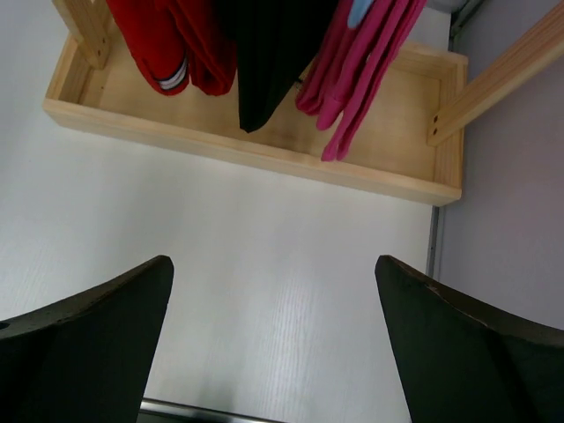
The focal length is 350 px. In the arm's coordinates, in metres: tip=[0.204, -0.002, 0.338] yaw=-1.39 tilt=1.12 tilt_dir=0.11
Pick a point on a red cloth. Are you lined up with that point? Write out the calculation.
Red cloth: at (174, 39)
Going straight down, the gripper lands at: (240, 287)
Error right in the image ≈ -0.074 m
Error up in the image ≈ 0.210 m
Image right, in the arm's axes = (cos(yaw), sin(yaw)) = (cos(-1.39), sin(-1.39)) = (0.180, -0.984)
Image up, in the arm's axes = (-sin(yaw), cos(yaw)) = (0.984, 0.180)
Move = error right · image right + error up · image up = -0.074 · (0.180, -0.984) + 0.210 · (0.984, 0.180) = (0.193, 0.111) m
Goal = tip + move = (0.204, -0.002) + (0.193, 0.111) = (0.397, 0.109) m
Length of the move = √(0.193² + 0.111²) = 0.223 m
Lined up (within 0.02 m)? 0.223 ≥ 0.02, so no
